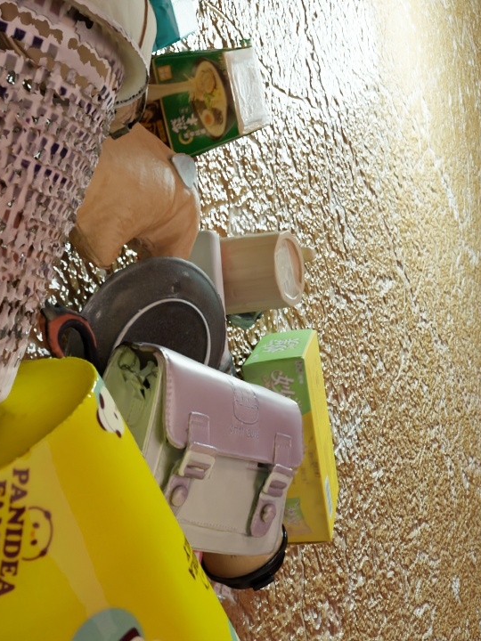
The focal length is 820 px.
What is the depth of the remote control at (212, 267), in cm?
81.4
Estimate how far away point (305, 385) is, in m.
0.902
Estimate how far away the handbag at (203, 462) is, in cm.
65.9
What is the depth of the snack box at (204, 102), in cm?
79.7
